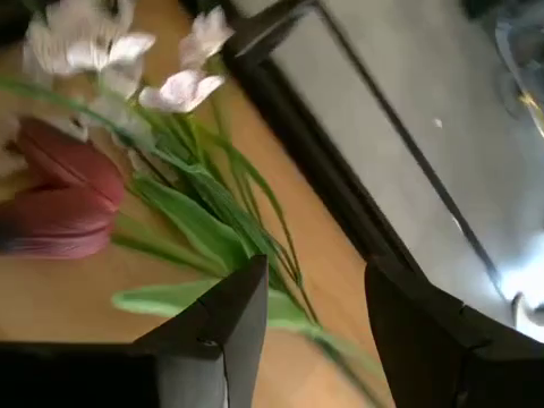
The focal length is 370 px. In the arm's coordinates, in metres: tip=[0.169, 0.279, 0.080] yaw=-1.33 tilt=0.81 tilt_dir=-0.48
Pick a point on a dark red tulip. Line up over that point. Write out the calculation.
Dark red tulip: pixel (59, 206)
Going straight down, the gripper lands at: (188, 279)
Gap right in the image ≈ -0.061 m
Gap up in the image ≈ 0.026 m
Image right, in the arm's axes = (cos(yaw), sin(yaw)) = (cos(-1.33), sin(-1.33)) = (0.238, -0.971)
Image up, in the arm's axes = (-sin(yaw), cos(yaw)) = (0.971, 0.238)
Move = gap right × image right + gap up × image up = -0.061 × (0.238, -0.971) + 0.026 × (0.971, 0.238) = (0.011, 0.065) m
New position = tip + move = (0.169, 0.279) + (0.011, 0.065) = (0.180, 0.344) m
Length of the move = √(0.011² + 0.065²) = 0.066 m
Lined up before the move (within 0.02 m)? 0.066 ≥ 0.02, so no
